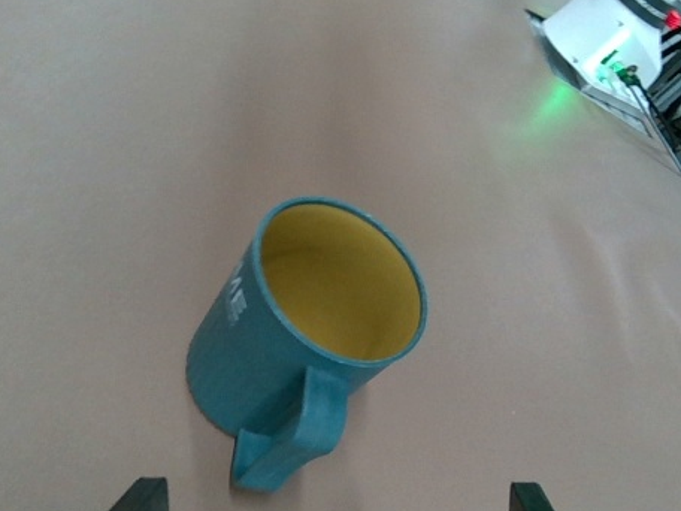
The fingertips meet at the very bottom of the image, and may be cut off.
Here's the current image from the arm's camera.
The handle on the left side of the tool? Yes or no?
Yes
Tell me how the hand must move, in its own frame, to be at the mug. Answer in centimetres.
left: 1.8, then up: 3.5, then forward: 13.0
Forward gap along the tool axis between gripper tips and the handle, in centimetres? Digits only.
6.4
